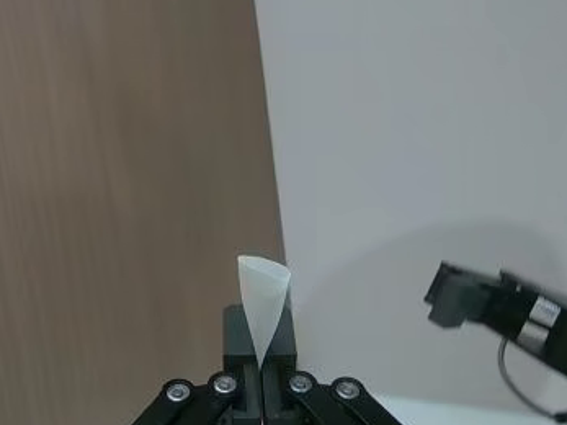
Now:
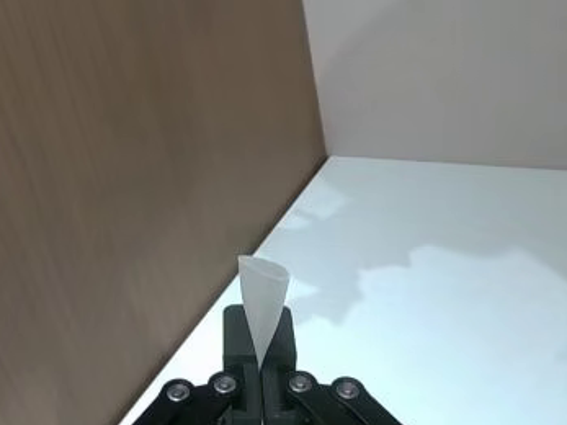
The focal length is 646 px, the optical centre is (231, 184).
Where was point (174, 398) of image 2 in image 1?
on the gripper
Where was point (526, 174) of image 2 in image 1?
[475, 409]
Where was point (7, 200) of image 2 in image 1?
[27, 386]
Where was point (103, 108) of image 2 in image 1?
[112, 320]
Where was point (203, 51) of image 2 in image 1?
[196, 280]
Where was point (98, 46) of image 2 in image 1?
[115, 271]
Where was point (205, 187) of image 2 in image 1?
hidden
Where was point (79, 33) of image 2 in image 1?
[101, 260]
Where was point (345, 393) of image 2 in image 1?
on the gripper
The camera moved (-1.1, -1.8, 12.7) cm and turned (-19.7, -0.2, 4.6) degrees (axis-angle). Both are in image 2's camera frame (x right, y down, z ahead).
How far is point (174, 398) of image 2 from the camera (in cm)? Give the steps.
Same point in image 1: it moves with the camera, so can't triangulate
Depth by eye ≈ 15.8 cm
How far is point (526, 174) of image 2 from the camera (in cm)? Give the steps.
Same point in image 1: (475, 409)
Lens distortion: small
Corrected for the turn = (475, 409) rotated by (19.7, 0.2, -4.6) degrees = (473, 160)
Disparity in x = 473 − 526 = -53 px
Pixels from centre = 473 − 231 = 242 px
Depth = (focal length × move right − pixels from centre × move ahead) ÷ disparity = (646 × (-1.1) − 242 × 12.7) ÷ (-53) = (-710.6 − 3073.4) ÷ (-53) = -3784 ÷ (-53) = 71.4 cm
